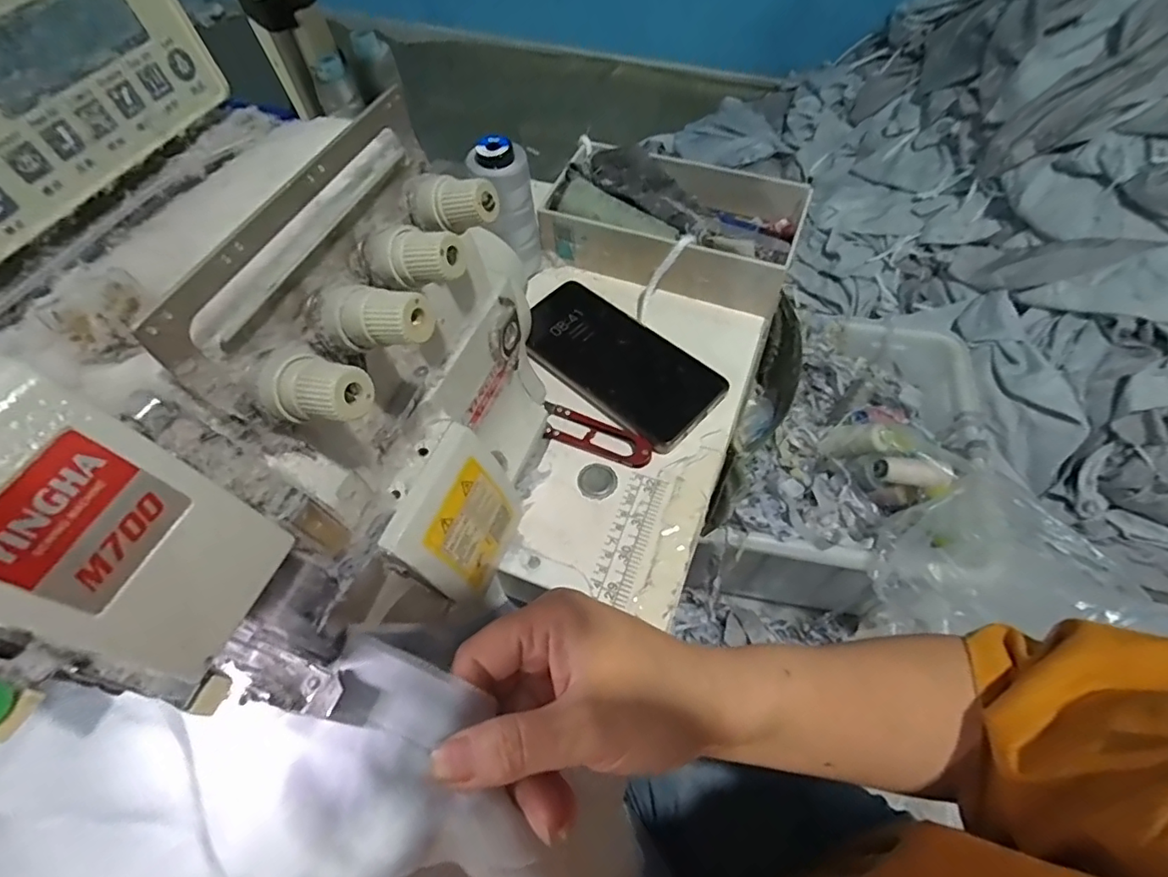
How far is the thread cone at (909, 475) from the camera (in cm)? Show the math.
Opposite edges: (872, 466), (955, 478)
Physical size parallel to the image plane ≈ 12.7 cm
Size in pixels = sqrt((955 - 872)^2 + (478 - 466)^2) = 84 px
Focal length ≈ 550 px
Distance from the camera = focal length * physical size / size in pixels = 550 * 12.7 / 84 = 83.2 cm
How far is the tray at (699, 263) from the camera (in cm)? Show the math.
Opposite edges: (544, 196), (788, 264)
Physical size parallel to the image plane ≈ 21.9 cm
Size in pixels = sqrt((788 - 544)^2 + (264 - 196)^2) = 253 px
Distance from the camera = focal length * physical size / size in pixels = 550 * 21.9 / 253 = 47.6 cm
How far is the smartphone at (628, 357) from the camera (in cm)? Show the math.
Opposite edges: (534, 305), (700, 421)
Physical size parallel to the image plane ≈ 15.4 cm
Size in pixels = sqrt((700 - 534)^2 + (421 - 305)^2) = 203 px
Distance from the camera = focal length * physical size / size in pixels = 550 * 15.4 / 203 = 41.7 cm
